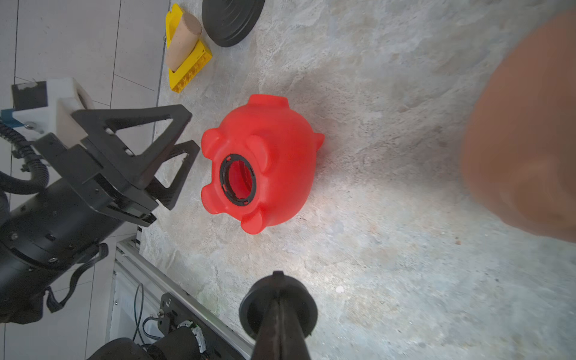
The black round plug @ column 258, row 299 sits 3 inches from the camera.
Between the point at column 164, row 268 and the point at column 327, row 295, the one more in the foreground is the point at column 327, row 295.
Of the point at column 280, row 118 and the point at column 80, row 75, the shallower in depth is the point at column 280, row 118.
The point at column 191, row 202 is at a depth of 14 inches.
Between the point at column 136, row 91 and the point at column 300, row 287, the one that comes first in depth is the point at column 300, row 287.
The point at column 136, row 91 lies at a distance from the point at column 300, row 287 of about 22 inches.
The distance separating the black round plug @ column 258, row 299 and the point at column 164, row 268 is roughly 16 inches.
